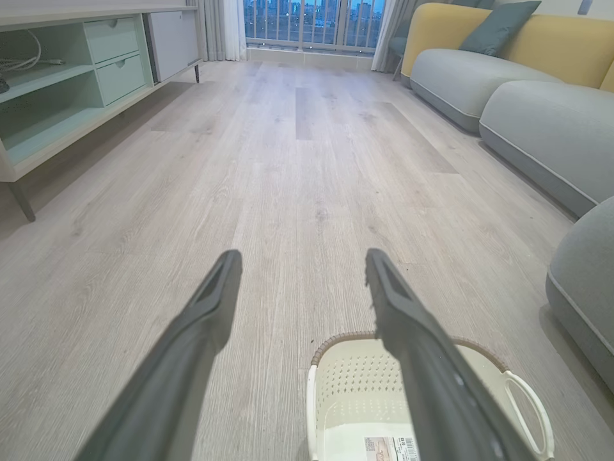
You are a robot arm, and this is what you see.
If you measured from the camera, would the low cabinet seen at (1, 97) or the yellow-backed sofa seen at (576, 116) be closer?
The low cabinet.

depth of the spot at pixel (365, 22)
Maybe 3.61 m.

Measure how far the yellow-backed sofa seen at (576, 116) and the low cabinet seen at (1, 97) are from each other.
Looks like 1.84 m.

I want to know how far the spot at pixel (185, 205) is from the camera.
Depth: 1.05 m.

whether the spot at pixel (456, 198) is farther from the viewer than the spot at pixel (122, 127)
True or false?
false

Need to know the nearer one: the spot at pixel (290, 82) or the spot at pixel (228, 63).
the spot at pixel (290, 82)

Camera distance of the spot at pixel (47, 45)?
Estimated at 1.04 m.

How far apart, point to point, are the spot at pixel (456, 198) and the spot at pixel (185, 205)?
I get 1.01 m.

